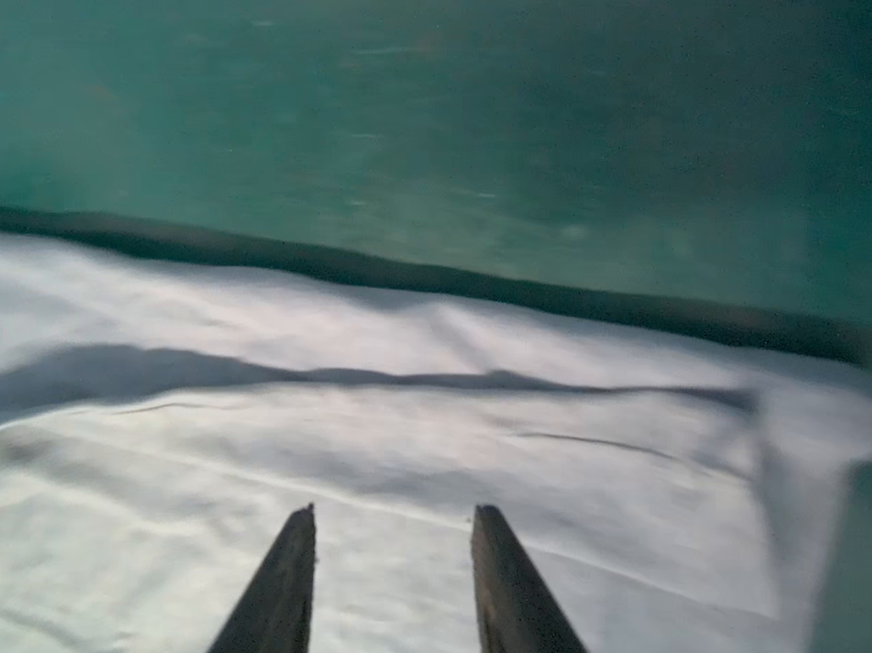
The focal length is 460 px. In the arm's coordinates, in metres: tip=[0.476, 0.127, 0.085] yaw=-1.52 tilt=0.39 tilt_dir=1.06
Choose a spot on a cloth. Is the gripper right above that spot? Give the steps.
Cloth: at (295, 423)
Spot straight below the gripper: (443, 388)
Error right in the image ~ -0.055 m
Error up in the image ~ -0.022 m
Image right, in the arm's axes = (cos(yaw), sin(yaw)) = (cos(-1.52), sin(-1.52)) = (0.051, -0.999)
Image up, in the arm's axes = (-sin(yaw), cos(yaw)) = (0.999, 0.051)
Move = error right * image right + error up * image up = -0.055 * (0.051, -0.999) + (-0.022) * (0.999, 0.051) = (-0.025, 0.054) m
Target = tip + move = (0.476, 0.127) + (-0.025, 0.054) = (0.451, 0.181) m
Length of the move = sqrt((-0.025)**2 + 0.054**2) = 0.060 m
Lined up (within 0.02 m)? 0.060 >= 0.02, so no
